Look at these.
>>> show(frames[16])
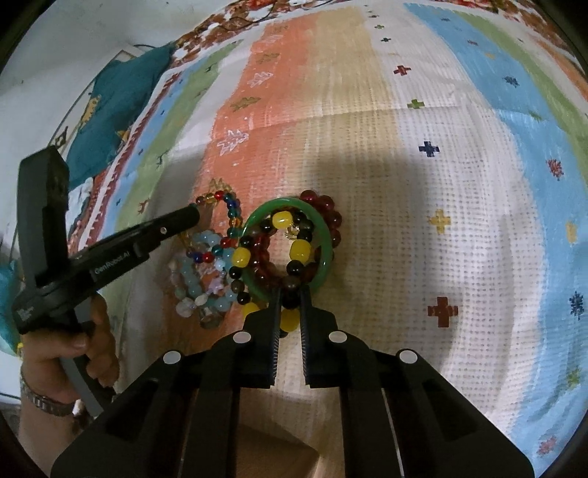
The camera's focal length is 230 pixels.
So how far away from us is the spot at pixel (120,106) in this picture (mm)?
Roughly 428 mm.
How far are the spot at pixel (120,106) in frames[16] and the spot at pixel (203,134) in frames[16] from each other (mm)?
Roughly 501 mm.
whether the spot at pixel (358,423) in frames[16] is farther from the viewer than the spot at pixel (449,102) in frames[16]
No.
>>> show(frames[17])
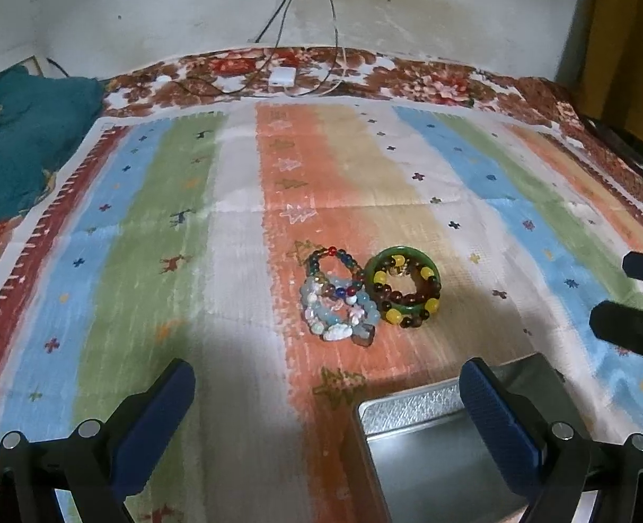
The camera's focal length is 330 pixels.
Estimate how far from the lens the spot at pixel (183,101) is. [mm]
Roughly 692 mm.
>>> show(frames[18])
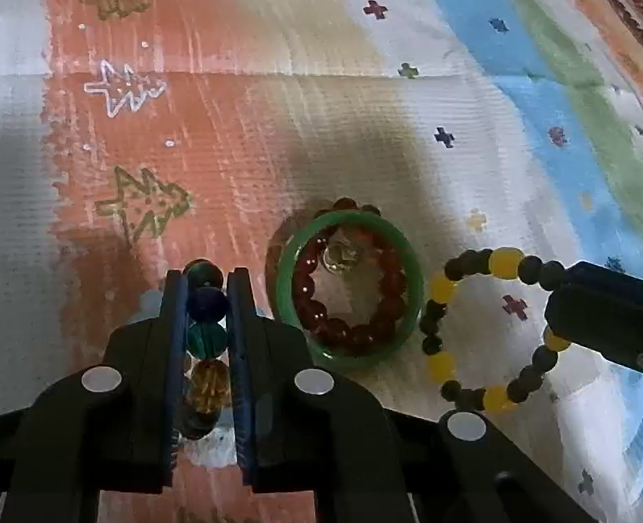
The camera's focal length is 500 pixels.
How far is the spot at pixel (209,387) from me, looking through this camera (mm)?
Roughly 118 mm.
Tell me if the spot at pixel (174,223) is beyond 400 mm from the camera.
No.
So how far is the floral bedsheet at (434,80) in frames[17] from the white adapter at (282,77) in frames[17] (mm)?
Roughly 465 mm.
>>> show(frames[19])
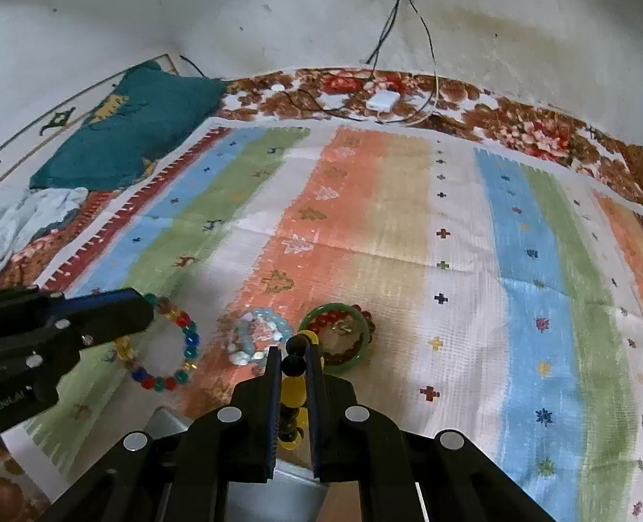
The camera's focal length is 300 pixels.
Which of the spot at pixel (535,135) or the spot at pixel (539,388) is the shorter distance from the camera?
The spot at pixel (539,388).
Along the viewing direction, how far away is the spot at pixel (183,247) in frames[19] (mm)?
Roughly 412 mm.
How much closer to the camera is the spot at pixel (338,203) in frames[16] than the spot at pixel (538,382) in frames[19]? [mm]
88 mm.
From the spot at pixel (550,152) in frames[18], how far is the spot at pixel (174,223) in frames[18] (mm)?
Roughly 292 mm.
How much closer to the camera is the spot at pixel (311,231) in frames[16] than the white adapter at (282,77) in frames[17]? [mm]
655 mm.
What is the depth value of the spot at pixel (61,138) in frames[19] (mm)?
Roughly 607 mm.
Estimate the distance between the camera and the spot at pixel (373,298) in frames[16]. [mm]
Roughly 126 mm.
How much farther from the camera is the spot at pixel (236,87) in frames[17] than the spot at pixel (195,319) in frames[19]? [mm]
427 mm.
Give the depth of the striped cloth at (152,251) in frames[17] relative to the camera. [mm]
Roughly 325 mm.
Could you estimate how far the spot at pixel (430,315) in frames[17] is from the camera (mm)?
Roughly 286 mm.
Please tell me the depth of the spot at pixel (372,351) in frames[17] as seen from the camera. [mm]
Roughly 258 mm.
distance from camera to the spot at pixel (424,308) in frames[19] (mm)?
Roughly 320 mm.
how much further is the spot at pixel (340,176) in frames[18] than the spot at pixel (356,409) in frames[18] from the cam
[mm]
Roughly 182 mm.
